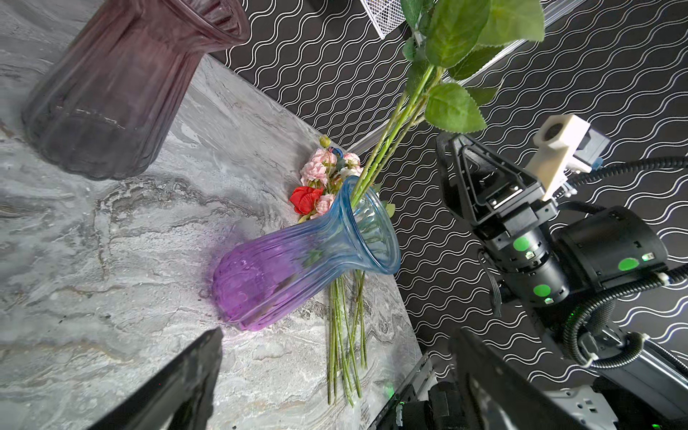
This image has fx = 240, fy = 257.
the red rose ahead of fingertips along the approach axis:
391 millimeters
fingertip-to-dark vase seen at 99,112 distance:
266 millimeters
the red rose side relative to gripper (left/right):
left
